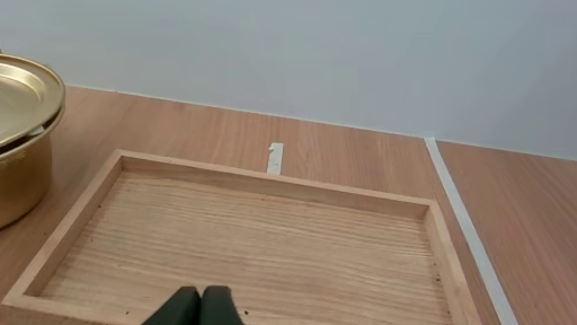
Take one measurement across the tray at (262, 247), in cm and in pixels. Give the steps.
Physical size: about 25.9 cm
Opposite edges: (50, 238), (476, 313)
Size in the image = sqrt((476 - 50)^2 + (313 - 238)^2) = 433 px
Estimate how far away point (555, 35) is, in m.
0.40
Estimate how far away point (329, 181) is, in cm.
39.1
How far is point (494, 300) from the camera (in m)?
0.30
